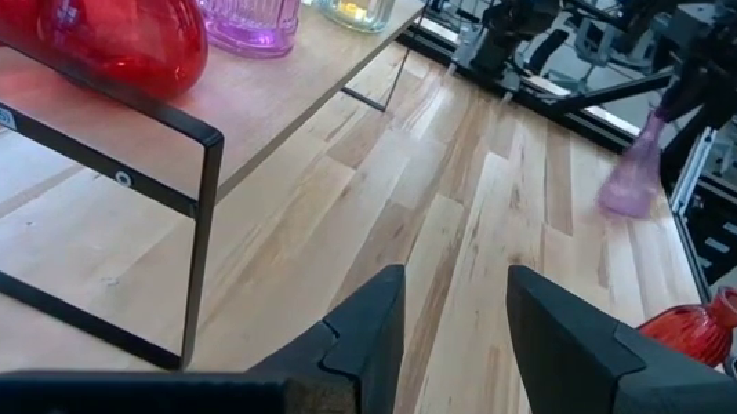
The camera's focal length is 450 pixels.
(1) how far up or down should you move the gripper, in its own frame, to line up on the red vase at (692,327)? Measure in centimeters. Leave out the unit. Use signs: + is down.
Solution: 17.9
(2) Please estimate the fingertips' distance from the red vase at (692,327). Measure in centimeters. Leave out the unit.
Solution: 37.7
